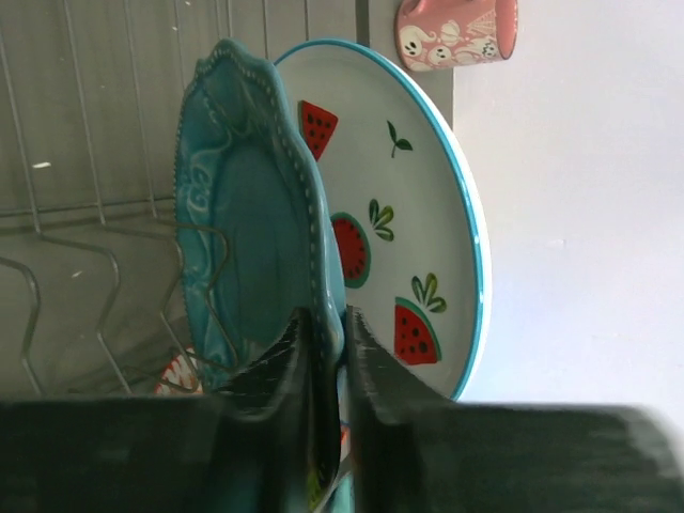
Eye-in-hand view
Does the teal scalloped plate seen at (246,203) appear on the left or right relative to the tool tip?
left
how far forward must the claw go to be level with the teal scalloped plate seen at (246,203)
roughly 56 mm
